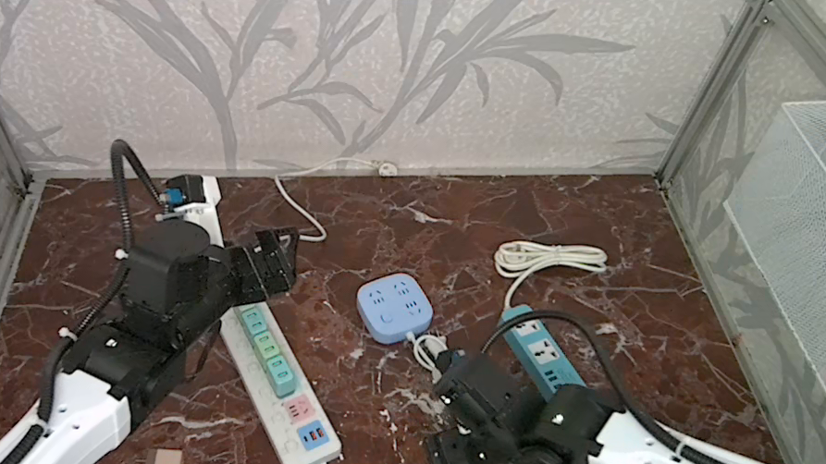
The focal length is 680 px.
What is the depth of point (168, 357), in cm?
58.3
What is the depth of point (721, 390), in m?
0.980
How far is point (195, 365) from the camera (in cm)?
69.9
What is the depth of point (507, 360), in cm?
100.6
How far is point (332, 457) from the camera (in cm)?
90.0
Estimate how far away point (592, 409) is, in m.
0.583
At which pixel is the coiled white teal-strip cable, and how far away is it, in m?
(516, 259), 1.099 m
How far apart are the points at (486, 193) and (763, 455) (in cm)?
57.0
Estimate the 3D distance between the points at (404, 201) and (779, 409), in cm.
65.1
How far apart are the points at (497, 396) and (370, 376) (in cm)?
36.9
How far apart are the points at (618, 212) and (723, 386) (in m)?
0.343
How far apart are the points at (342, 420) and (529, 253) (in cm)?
41.6
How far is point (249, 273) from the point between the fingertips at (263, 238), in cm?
10.7
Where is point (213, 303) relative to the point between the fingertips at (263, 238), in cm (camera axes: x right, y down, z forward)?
-3.8, 6.2, -13.2
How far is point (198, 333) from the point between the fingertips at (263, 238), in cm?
18.0
